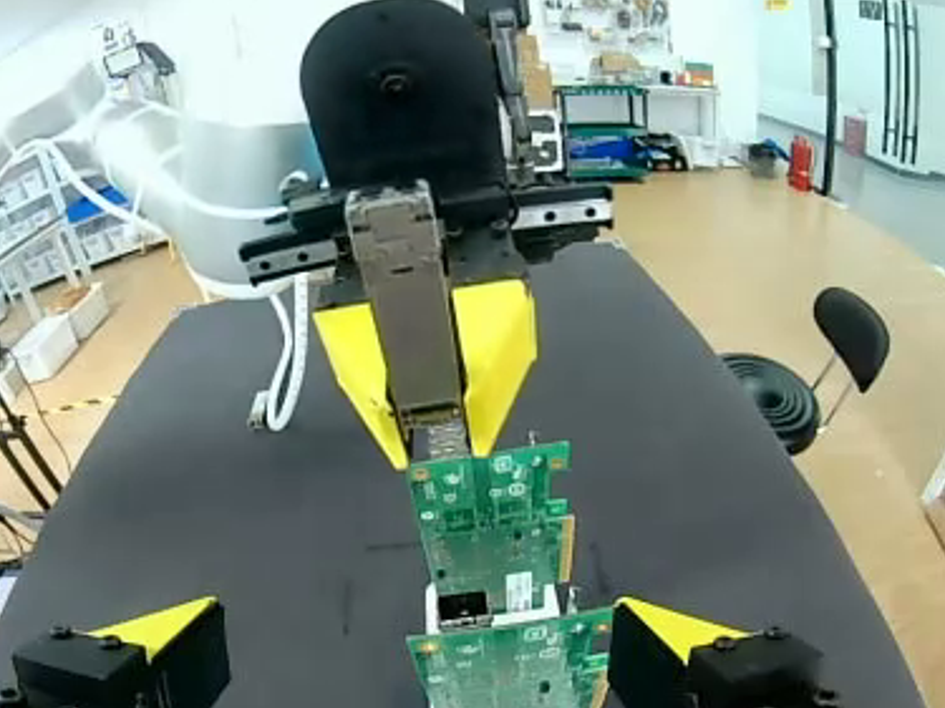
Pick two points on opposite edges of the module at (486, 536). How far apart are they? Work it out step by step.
Real size: about 6.8 cm
Endpoints: (424, 546), (573, 524)
Size in pixels = sqrt((573 - 424)^2 + (546 - 524)^2) = 151 px
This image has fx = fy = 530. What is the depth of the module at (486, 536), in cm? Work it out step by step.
Distance from the camera = focal length * real size / size in pixels = 530 * 6.8 / 151 = 23.9 cm
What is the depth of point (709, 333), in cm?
181.3
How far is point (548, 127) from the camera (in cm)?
255.6
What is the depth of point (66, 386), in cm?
229.9
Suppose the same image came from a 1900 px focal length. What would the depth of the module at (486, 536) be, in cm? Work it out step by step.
Distance from the camera = focal length * real size / size in pixels = 1900 * 6.8 / 151 = 85.6 cm
